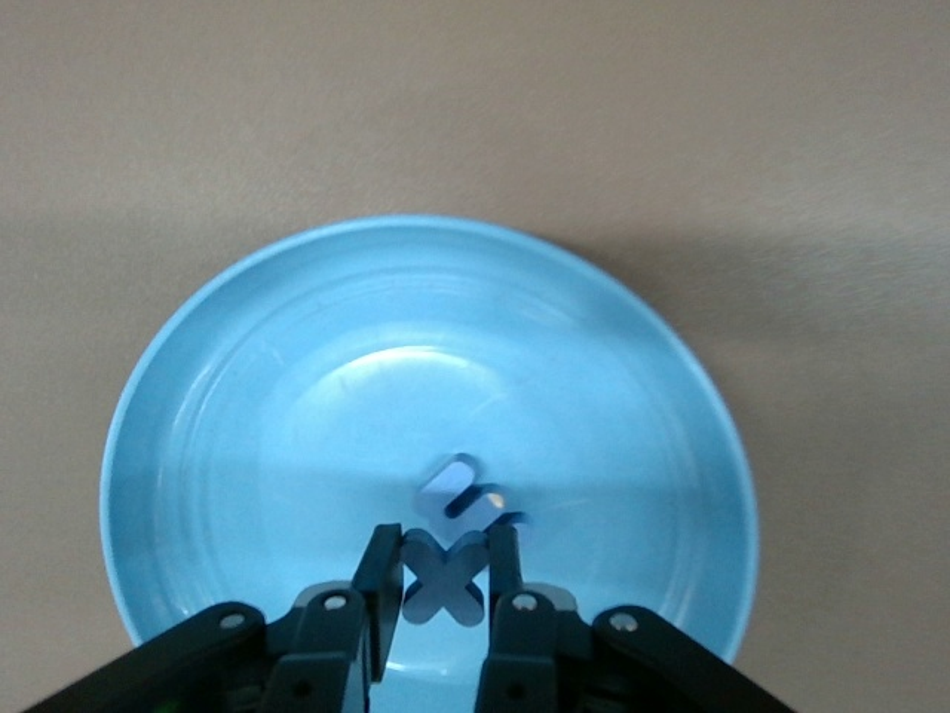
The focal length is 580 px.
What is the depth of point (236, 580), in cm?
19.8
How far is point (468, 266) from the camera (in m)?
0.17
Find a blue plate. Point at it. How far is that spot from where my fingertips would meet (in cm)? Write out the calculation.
Where the fingertips would meet: at (443, 580), depth: about 16.4 cm
Blue plate: at (367, 349), depth: about 18.3 cm
Forward = object depth - fingertip depth = 18.3 - 16.4 = 1.9 cm
Right of the fingertips: about -2.5 cm
Down from the fingertips: about -6.6 cm
Total distance = sqrt(forward^2 + right^2 + down^2) = sqrt(1.9^2 + (-2.5)^2 + (-6.6)^2) = 7.3 cm
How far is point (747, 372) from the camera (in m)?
0.18
